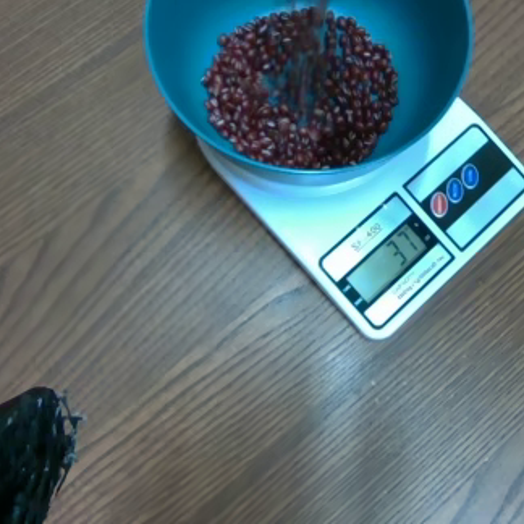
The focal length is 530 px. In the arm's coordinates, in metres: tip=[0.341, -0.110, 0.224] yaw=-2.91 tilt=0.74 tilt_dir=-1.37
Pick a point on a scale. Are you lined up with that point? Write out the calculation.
Scale: at (382, 232)
Where the gripper would land if it went straight down: (305, 396)
Gap right in the picture: about 0.045 m
Gap up in the picture: about 0.098 m
Picture right, in the arm's axes = (cos(yaw), sin(yaw)) = (cos(-2.91), sin(-2.91)) = (-0.973, -0.230)
Picture up, in the arm's axes = (-sin(yaw), cos(yaw)) = (0.230, -0.973)
Move = gap right * picture right + gap up * picture up = 0.045 * (-0.973, -0.230) + 0.098 * (0.230, -0.973) = (-0.021, -0.106) m
Goal = tip + move = (0.341, -0.110) + (-0.021, -0.106) = (0.320, -0.216) m
Length of the move = sqrt((-0.021)^2 + (-0.106)^2) = 0.108 m
Lined up (within 0.02 m)? 0.108 >= 0.02, so no
